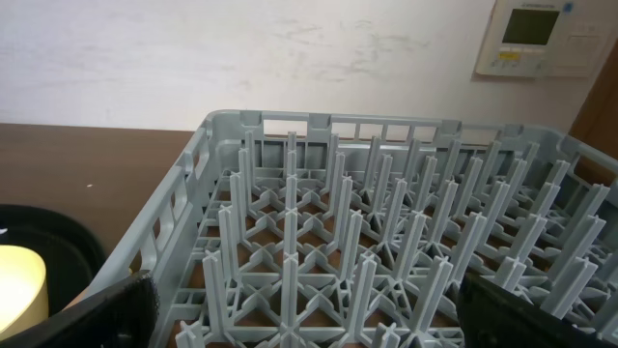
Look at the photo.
How much should the claw move across and up or down to aim at the yellow bowl at (24,309)?
A: 0.191 meters to the left; 0.101 meters up B: 0.191 meters to the right; 0.101 meters up C: 0.191 meters to the left; 0.101 meters down D: 0.191 meters to the right; 0.101 meters down
C
how far do the fingers have to go forward to get to the yellow bowl at (24,309)
A: 0.080 meters B: 0.154 meters C: 0.297 meters D: 0.042 meters
A
